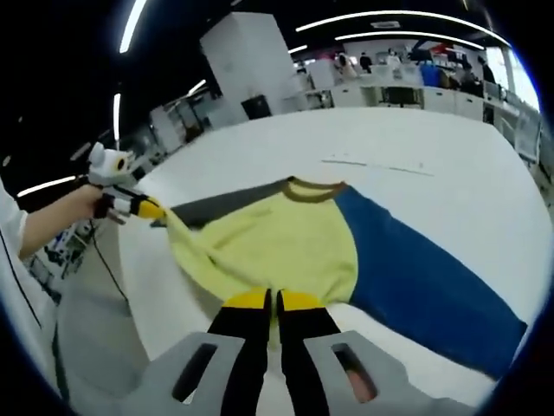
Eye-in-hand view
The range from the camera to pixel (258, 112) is 2.409 m.
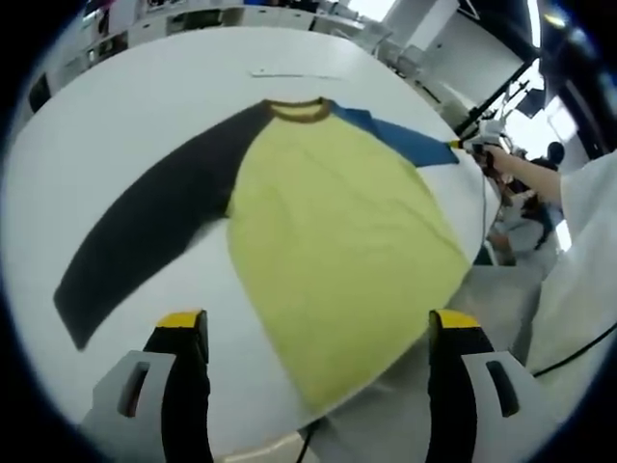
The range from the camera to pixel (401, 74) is 2.678 m.
